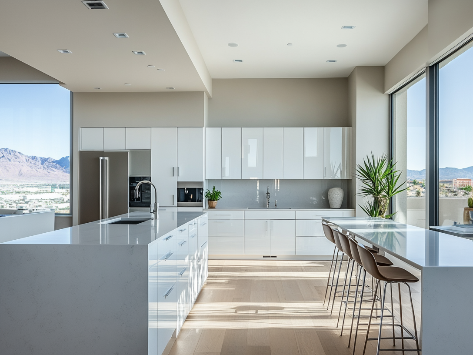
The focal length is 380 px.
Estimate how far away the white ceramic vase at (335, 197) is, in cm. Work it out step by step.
Edge pixels: (335, 187), (335, 208)
Actual size ~ 35.7 cm
Size in the image = 208 - 187 = 21 px
Depth = focal length * actual size / size in the image = 380 * 35.7 / 21 = 646.0 cm
